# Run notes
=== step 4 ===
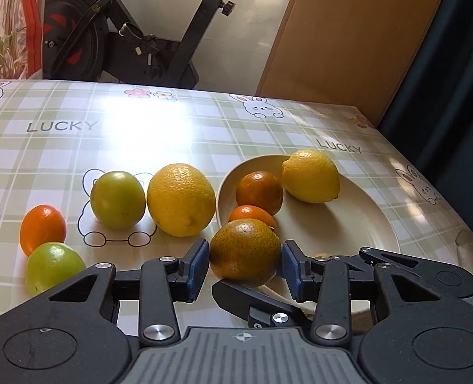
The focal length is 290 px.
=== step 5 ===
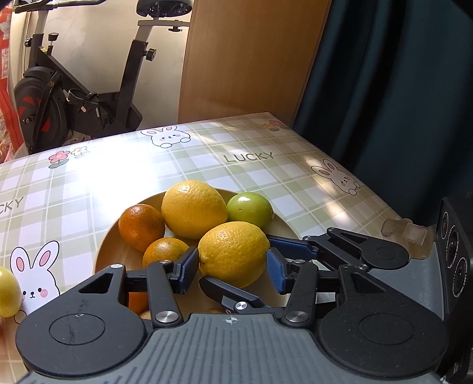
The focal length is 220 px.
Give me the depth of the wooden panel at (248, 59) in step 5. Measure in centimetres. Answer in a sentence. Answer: The camera sees the wooden panel at (248, 59) in step 5 at a depth of 44.7 cm.
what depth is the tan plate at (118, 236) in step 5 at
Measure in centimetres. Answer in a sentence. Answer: The camera depth at the tan plate at (118, 236) in step 5 is 18.0 cm.
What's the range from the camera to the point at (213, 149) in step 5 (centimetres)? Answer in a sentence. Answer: The point at (213, 149) in step 5 appears at a camera distance of 35.6 cm.
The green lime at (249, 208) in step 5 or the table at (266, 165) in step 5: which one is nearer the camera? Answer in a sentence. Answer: Comparing how far the green lime at (249, 208) in step 5 and the table at (266, 165) in step 5 are from the camera, the nearer is the green lime.
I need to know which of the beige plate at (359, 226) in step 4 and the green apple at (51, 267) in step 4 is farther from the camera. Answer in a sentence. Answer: Looking at the beige plate at (359, 226) in step 4 and the green apple at (51, 267) in step 4, the one further back is the beige plate.
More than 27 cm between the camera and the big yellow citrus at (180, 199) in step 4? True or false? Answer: False
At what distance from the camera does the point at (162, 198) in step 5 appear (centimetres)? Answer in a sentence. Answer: The range from the camera to the point at (162, 198) in step 5 is 22.1 cm.
